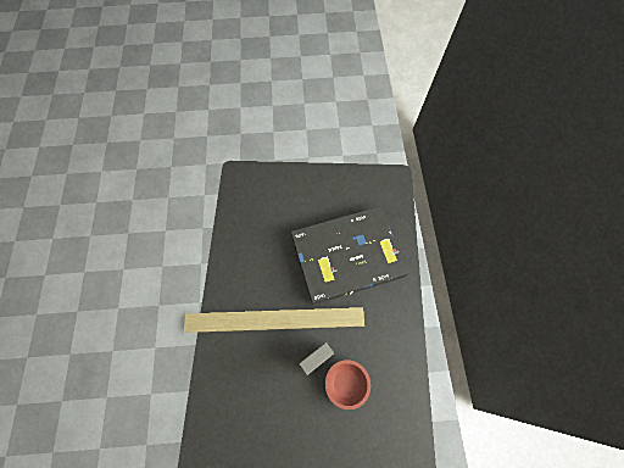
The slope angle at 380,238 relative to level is 0°.
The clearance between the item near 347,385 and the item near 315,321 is 4.2 centimeters.
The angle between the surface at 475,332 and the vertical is 0°.
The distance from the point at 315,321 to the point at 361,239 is 12.5 centimeters.
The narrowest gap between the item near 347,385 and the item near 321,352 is 1.0 centimeters.
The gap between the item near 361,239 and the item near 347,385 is 7.7 centimeters.
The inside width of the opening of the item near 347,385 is 4.6 centimeters.
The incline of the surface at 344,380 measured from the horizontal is 0°.
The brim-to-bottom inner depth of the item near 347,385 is 1.5 centimeters.
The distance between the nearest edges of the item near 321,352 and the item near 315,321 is 2.1 centimeters.
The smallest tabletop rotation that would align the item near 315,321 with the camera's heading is 89°.
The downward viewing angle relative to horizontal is 69°.
